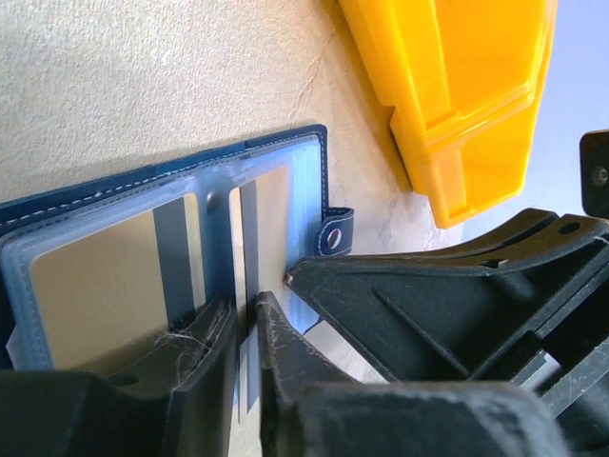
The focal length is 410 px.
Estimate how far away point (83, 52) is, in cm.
9.7
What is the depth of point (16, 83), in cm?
8.6
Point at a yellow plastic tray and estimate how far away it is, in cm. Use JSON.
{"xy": [455, 52], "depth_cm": 23.9}
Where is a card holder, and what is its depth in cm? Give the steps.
Location: (184, 185)
Endpoints: (115, 175), (154, 325)
Apparent size = √((154 - 115)² + (325 - 175)²) = 155 px
Actual size ≈ 4.5 cm
Depth = focal length × actual size / apparent size = 410 × 4.5 / 155 = 11.9 cm
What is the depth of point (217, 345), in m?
0.093
